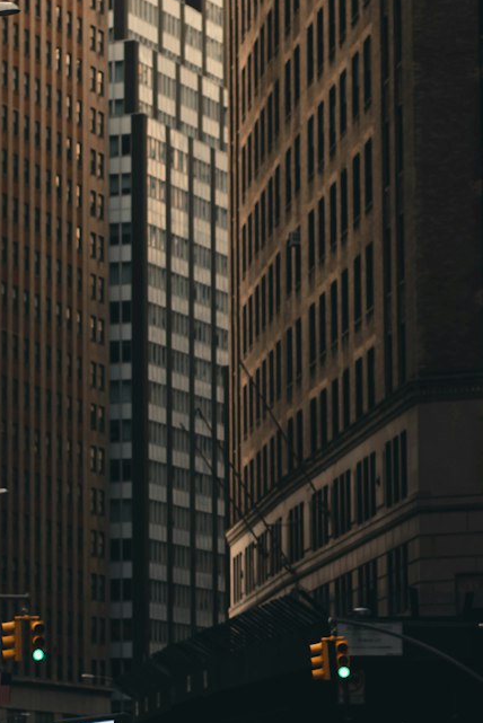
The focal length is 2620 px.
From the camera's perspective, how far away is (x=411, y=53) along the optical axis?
7926cm

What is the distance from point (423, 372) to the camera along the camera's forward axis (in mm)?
77548

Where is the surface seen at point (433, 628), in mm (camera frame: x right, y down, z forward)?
(5195, 7223, 70713)

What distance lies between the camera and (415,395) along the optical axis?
77685mm

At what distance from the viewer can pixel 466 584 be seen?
75791mm

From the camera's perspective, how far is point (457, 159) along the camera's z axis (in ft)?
257

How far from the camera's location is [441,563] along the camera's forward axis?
76.0 m

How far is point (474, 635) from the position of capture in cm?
7124

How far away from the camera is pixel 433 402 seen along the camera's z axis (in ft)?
254

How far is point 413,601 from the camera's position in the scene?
76.0m
